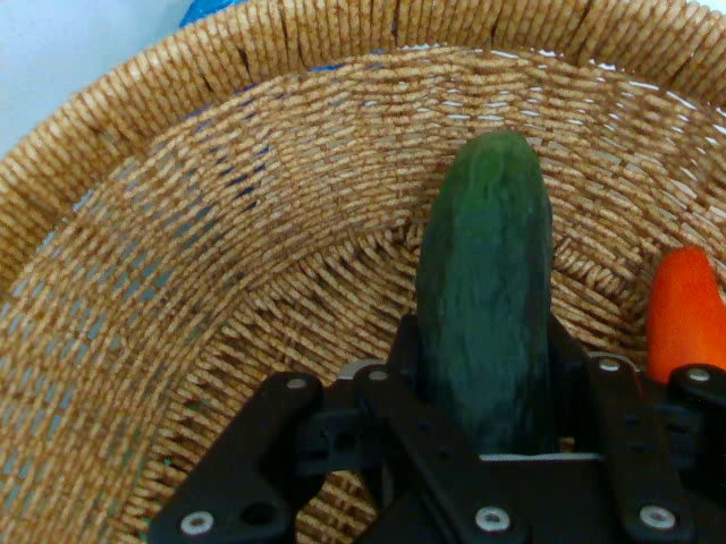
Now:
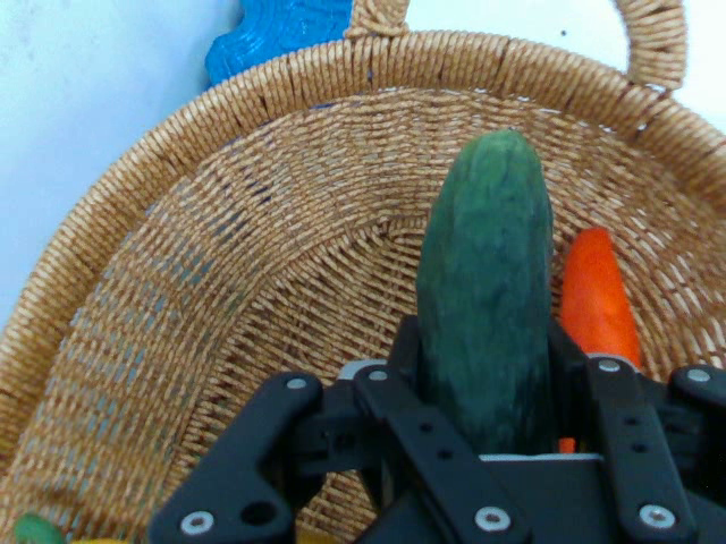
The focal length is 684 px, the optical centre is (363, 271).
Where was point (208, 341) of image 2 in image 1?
[162, 378]
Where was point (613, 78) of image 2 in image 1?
out of view
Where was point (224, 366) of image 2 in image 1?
[182, 412]
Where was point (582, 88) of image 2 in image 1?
[703, 53]
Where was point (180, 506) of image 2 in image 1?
on the gripper
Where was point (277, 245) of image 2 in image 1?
[258, 252]
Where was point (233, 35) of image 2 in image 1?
out of view
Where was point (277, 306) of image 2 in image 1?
[256, 333]
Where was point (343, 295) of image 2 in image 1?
[344, 321]
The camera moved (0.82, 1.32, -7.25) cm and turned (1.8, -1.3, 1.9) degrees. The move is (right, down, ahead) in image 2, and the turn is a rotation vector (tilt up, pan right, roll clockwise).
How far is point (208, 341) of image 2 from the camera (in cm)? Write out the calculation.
In image 1: (162, 378)
Lens distortion: small
With the camera's turn undone = (162, 378) rotated by (-1.8, 1.3, -1.9) degrees = (182, 406)
Shift in y = 406 - 341 = 65 px
Pixels from centre = 406 - 271 = 135 px
Depth = (focal length * move down - pixels from centre * move ahead) / shift = (684 * 1.32 - 135 * (-7.25)) / 65 = (902.88 - (-978.75)) / 65 = 1881.63 / 65 = 28.9 cm
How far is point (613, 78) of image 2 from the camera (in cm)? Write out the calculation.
In image 1: out of view, so can't triangulate
Estimated depth ~ 23.2 cm
